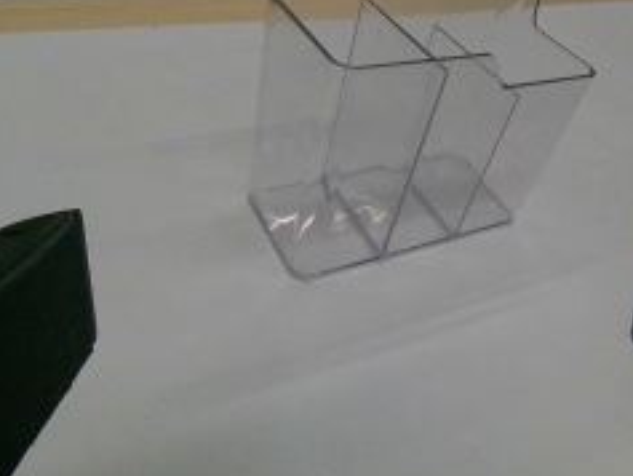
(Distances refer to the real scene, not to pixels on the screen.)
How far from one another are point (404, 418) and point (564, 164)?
0.205 m

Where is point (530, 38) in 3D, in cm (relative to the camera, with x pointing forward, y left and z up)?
(25.8, -9.7, 9.0)

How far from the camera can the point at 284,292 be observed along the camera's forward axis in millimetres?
239

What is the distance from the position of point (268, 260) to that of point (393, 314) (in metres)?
0.058

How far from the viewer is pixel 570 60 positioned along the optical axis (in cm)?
24.3

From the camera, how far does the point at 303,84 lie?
0.645 ft

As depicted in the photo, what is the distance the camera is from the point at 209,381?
205 millimetres

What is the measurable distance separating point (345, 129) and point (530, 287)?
127mm

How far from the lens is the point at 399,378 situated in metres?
0.218

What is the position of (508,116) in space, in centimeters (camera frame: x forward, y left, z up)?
(22.7, -7.6, 4.8)

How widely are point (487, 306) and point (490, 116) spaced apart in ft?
0.269

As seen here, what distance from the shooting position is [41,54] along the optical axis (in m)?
0.334

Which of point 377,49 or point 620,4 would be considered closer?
point 377,49

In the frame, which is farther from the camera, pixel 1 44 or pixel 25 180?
pixel 1 44

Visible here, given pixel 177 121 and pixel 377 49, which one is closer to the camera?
pixel 377 49

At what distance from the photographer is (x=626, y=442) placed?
8.42 inches

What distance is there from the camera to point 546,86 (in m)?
0.224

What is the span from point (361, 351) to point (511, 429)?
0.200 feet

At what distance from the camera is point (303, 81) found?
196 millimetres

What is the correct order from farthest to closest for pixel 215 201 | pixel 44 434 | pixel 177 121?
pixel 177 121 → pixel 215 201 → pixel 44 434

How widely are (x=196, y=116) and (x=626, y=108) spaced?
29.7 cm

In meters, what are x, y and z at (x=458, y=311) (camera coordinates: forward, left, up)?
(0.246, -0.060, -0.031)

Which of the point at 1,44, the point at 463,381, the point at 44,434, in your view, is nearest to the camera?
the point at 44,434
